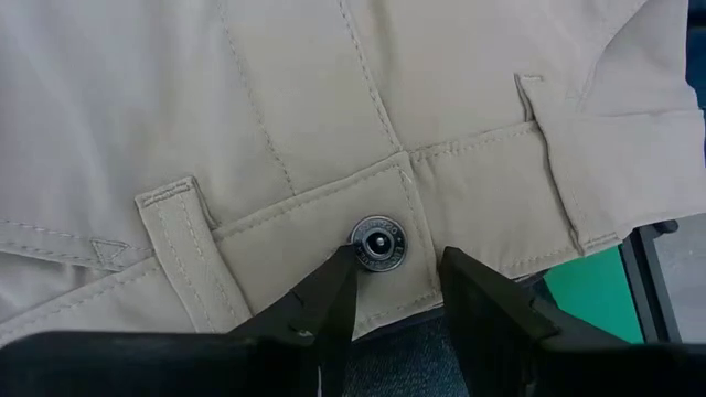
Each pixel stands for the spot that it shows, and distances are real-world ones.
point-to-point distance point [356, 258]–point [363, 282] ... 9 mm
point [363, 282] camera depth ... 108 mm
distance point [501, 294] to point [505, 291] ... 2 mm
farther-by point [356, 258] vs point [342, 280] ... 24 mm
line length point [325, 272] to point [489, 272] ... 39 mm
depth at point [505, 291] ... 74 mm
point [489, 272] depth value ... 84 mm
